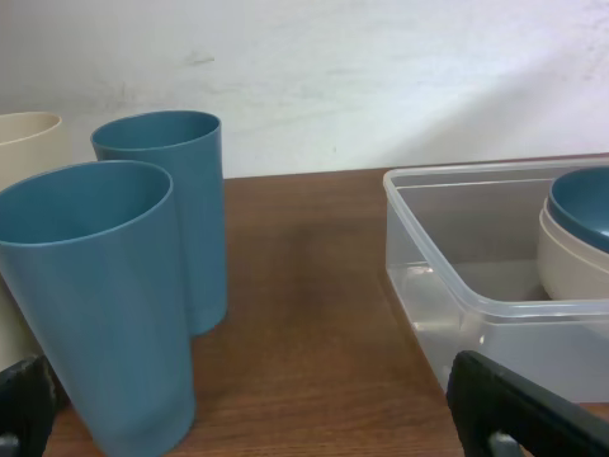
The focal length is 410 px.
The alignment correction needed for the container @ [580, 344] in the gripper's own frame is 7.2 inches right and 3.5 inches down.
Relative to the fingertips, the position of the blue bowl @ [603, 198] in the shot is higher.
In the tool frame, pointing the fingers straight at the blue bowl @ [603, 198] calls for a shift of 12.1 inches right and 2.5 inches down.
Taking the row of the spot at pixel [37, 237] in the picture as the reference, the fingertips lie below it.
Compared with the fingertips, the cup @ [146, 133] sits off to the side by 3.5 inches left.
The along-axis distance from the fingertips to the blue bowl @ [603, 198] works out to 10.5 inches.
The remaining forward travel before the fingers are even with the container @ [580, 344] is 4.3 inches.
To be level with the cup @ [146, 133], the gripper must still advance 10.4 inches.
